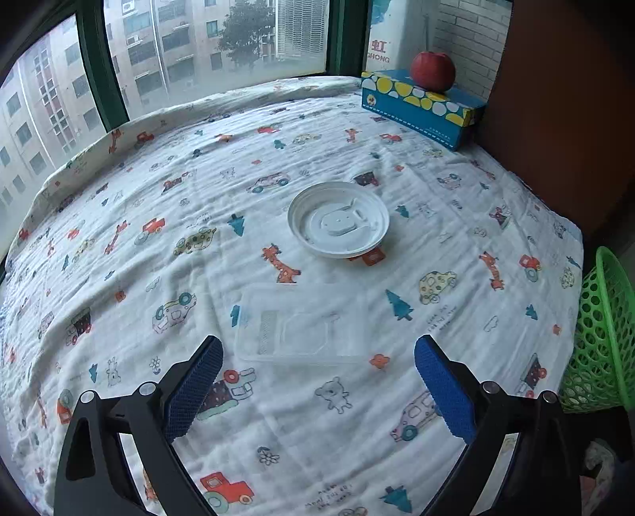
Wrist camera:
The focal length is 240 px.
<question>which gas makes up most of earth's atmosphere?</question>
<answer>Nitrogen</answer>
<question>Give me the depth of point (330, 340). Report lengths in cm. Round it. Don't use digits.</question>
<answer>eighteen centimetres</answer>
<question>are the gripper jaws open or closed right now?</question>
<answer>The gripper jaws are open.</answer>
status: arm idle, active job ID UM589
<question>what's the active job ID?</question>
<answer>The active job ID is UM589.</answer>
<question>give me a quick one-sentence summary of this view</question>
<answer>A gripper reaches over a white cloth printed with cars and animals, with a round white lid and a clear plastic piece on it, a red fruit on a blue box behind, and windows in the background.</answer>
<question>From the camera's point of view, is the table near (119, 246) more than 10 centimetres away?</question>
<answer>yes</answer>
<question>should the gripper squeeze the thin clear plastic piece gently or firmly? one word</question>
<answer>Gently</answer>
<question>Which sits in front relative to the camera, point (348, 421) or the white lid near (337, 218)?</question>
<answer>point (348, 421)</answer>
<question>From the camera, how far is point (278, 412) (cm)? Round it. Don't use digits.</question>
<answer>fifteen centimetres</answer>
